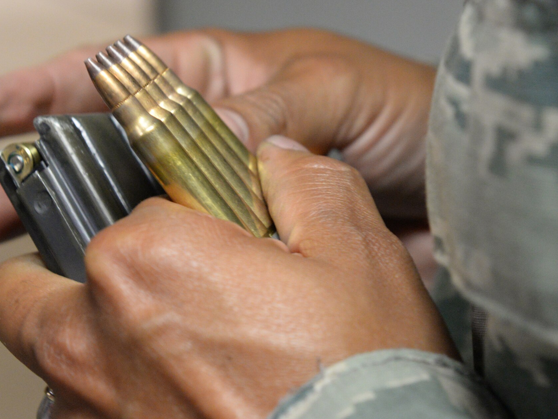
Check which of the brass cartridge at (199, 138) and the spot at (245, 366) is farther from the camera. The brass cartridge at (199, 138)
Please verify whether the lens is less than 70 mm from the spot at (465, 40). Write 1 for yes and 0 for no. 0
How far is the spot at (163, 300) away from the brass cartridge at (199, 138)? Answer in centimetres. 4.5 cm
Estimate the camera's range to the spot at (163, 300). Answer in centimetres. 14.7 cm
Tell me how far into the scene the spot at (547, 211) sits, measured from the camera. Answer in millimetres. 121 mm
